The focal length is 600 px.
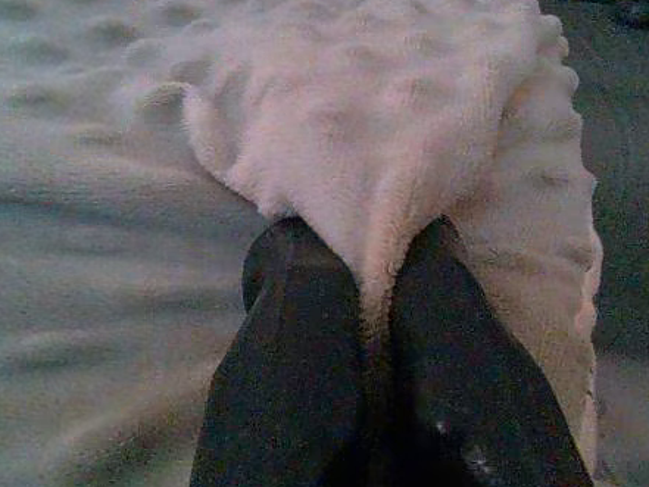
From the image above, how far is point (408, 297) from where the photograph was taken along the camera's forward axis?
0.07m

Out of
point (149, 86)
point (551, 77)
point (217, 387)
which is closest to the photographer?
point (217, 387)

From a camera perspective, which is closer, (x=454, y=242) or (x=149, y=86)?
(x=454, y=242)

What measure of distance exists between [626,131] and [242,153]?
67.1 centimetres

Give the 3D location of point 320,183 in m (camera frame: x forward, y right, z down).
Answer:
(0.088, -0.001, -0.009)

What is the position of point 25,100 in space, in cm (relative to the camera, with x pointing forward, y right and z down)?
(10.7, -5.5, -2.6)

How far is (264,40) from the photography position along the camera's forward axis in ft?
0.44

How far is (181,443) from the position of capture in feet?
0.28

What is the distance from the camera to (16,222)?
0.10 m

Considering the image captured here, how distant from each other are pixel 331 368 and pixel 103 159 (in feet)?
0.20

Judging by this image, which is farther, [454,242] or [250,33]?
[250,33]

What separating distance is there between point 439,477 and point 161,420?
0.04 m

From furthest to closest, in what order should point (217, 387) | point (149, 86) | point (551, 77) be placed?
point (551, 77) → point (149, 86) → point (217, 387)

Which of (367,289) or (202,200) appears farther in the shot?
(202,200)

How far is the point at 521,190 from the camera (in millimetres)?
125

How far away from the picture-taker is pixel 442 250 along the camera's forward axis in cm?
8.0

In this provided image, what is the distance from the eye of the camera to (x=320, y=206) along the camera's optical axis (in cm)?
8.5

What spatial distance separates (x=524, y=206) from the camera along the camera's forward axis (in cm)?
12.3

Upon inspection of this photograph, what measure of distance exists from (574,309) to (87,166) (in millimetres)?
91

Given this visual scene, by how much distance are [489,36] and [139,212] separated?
10.0cm

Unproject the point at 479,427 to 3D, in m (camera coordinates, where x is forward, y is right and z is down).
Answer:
(0.061, 0.015, 0.018)

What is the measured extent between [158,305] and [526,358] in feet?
0.19

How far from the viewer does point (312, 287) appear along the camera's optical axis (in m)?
0.07
